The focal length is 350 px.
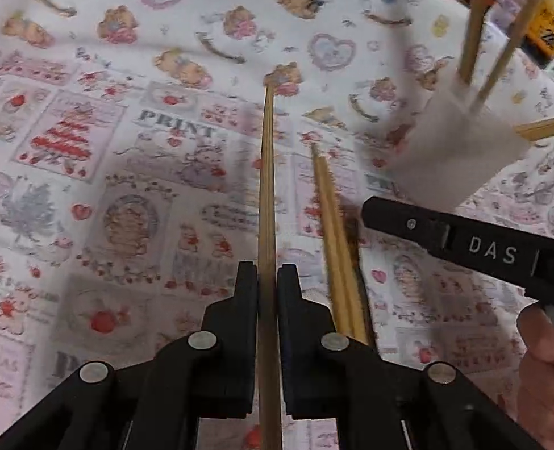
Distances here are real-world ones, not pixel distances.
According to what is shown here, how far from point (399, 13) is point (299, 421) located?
0.854 ft

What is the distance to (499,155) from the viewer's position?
0.680 feet

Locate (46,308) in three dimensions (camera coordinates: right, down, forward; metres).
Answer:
(-0.098, 0.039, 0.124)

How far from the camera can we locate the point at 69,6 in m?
0.174

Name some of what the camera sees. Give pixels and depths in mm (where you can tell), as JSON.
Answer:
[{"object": "single wooden chopstick", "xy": [267, 167]}, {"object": "white cup", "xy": [462, 140], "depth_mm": 214}]

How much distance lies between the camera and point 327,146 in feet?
0.889

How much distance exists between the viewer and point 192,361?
7.1 cm

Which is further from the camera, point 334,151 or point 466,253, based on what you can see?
point 334,151

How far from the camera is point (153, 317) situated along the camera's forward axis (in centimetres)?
14.4

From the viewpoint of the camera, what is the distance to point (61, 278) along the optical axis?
0.135m

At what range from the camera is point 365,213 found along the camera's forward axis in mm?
206

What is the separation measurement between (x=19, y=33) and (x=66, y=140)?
0.372ft

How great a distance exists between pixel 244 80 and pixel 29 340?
226 mm

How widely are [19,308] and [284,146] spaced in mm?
200

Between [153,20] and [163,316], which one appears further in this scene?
[153,20]

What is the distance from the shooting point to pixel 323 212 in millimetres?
220

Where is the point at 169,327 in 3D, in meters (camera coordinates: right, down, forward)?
(-0.047, 0.046, 0.145)

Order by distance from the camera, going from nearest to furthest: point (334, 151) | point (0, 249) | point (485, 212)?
point (0, 249) → point (334, 151) → point (485, 212)
